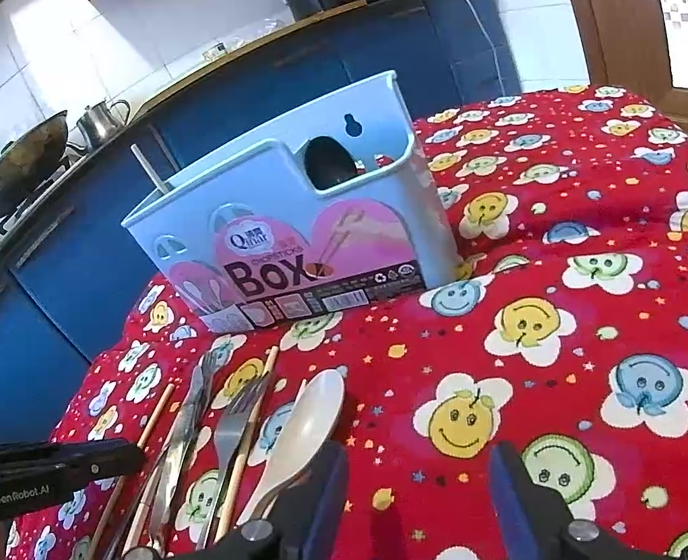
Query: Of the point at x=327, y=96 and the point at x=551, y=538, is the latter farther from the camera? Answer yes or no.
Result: no
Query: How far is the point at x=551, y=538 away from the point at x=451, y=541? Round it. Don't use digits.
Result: six centimetres
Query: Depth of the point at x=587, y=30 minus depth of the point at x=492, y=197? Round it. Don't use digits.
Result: seventy-seven centimetres
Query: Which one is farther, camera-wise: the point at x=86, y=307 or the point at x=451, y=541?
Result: the point at x=86, y=307
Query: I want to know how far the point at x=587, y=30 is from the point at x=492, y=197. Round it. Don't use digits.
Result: one hundred thirty-one centimetres
